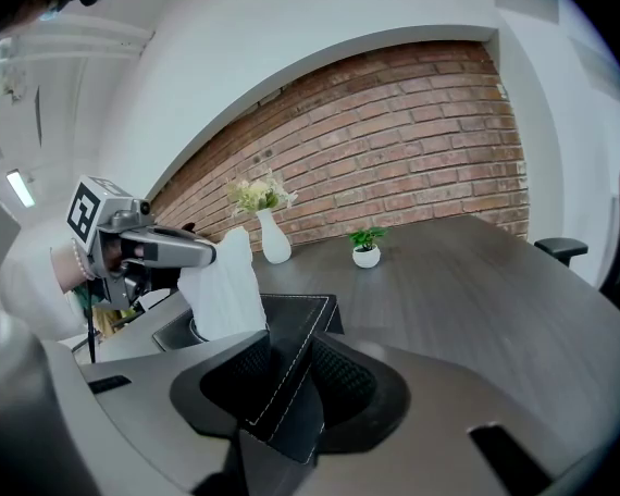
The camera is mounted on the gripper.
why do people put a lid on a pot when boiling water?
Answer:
The lid traps heat, so the water boils faster and uses less energy.
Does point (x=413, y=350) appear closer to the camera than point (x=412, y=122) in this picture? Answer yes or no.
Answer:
Yes
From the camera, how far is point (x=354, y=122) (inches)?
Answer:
Somewhere near 20.9 in.
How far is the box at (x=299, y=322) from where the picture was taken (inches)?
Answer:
5.2 in from the camera.
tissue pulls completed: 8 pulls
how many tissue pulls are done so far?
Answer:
8 pulls
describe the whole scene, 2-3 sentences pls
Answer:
A wide fisheye view shows a dark table in front of a red brick wall framed by white walls, with a white vase of flowers and a small green plant in a white pot on it. On the left, a gripper with a black-and-white marker cube holds a white tissue over a black box with light stitching. The dark jaws of the camera's own gripper fill the bottom of the frame.
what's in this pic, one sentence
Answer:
A hand-held gripper on the left is holding a white tissue above a black box on a dark table, with a vase of flowers and a small potted plant behind it.
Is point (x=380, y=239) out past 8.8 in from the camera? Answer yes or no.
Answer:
Yes
